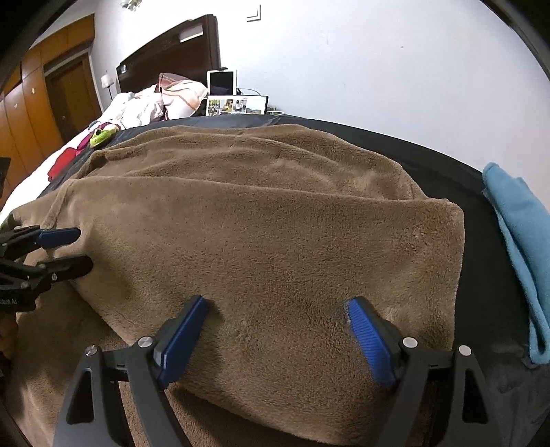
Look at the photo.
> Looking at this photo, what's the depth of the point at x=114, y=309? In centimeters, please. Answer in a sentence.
The range from the camera to the point at x=114, y=309 is 9.5 cm.
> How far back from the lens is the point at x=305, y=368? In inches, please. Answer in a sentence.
The point at x=305, y=368 appears at a camera distance of 3.3 in.
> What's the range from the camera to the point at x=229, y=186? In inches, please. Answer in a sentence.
The camera sees the point at x=229, y=186 at a depth of 5.9 in.
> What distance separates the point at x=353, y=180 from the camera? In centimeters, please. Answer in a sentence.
Along the camera's viewing axis, the point at x=353, y=180 is 18.9 cm out.
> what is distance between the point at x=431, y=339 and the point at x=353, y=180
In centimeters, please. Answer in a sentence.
The point at x=431, y=339 and the point at x=353, y=180 sit about 15.3 cm from each other.
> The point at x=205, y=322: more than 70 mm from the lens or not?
yep
